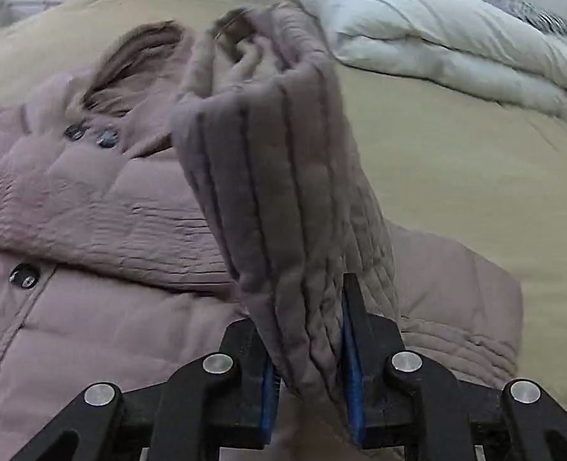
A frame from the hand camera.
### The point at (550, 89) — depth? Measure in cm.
That's 91.1cm.

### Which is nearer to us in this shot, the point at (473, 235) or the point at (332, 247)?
Should be the point at (332, 247).

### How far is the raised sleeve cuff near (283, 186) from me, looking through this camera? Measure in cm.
I'd say 7.1cm.

